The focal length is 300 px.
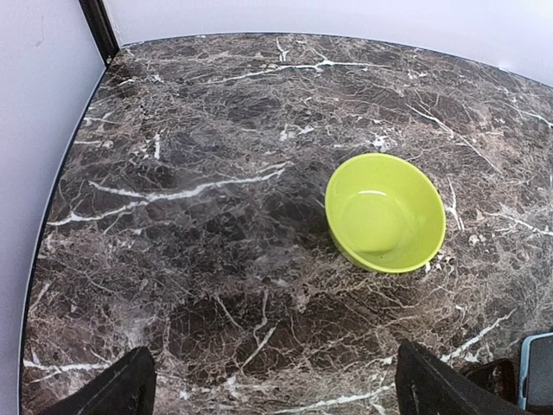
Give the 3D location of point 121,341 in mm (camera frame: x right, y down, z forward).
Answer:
(-135, 122, 229)

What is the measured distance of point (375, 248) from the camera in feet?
0.866

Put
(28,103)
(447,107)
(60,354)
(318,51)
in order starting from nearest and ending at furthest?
(60,354) < (28,103) < (447,107) < (318,51)

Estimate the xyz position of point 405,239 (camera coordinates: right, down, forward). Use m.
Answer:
(0.130, 0.030, 0.262)

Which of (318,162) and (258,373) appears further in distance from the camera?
(318,162)

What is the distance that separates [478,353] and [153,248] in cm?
34.4

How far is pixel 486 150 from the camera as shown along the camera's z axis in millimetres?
340

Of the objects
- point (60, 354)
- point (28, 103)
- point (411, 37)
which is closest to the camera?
point (60, 354)

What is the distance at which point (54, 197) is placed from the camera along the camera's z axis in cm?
30.0

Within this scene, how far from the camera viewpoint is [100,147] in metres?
0.329

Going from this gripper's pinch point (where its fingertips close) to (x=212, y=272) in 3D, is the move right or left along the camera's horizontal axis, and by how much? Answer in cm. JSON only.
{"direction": "left", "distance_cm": 5.4}

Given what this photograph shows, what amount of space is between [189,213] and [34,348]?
0.227m

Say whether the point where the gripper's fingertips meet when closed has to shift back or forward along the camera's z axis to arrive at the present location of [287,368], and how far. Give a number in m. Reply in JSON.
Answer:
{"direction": "forward", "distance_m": 0.132}

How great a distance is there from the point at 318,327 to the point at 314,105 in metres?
0.262

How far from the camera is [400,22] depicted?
0.430m

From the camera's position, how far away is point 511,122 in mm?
375

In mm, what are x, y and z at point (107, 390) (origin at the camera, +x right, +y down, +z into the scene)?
(-44, 49, 62)

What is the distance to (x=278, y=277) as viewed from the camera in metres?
0.262

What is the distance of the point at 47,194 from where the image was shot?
1.023ft

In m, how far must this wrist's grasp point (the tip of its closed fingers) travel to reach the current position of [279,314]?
0.159

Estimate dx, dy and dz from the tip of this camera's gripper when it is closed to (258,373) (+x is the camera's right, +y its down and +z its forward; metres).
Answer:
(-0.011, 0.084, 0.130)

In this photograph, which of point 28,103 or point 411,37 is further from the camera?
point 411,37

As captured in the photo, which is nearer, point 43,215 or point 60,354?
point 60,354

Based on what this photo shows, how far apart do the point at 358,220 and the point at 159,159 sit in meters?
0.224

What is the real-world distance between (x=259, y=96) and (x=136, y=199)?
20.0cm

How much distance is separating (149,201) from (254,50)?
0.286 m

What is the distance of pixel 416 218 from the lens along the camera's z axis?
0.262 m
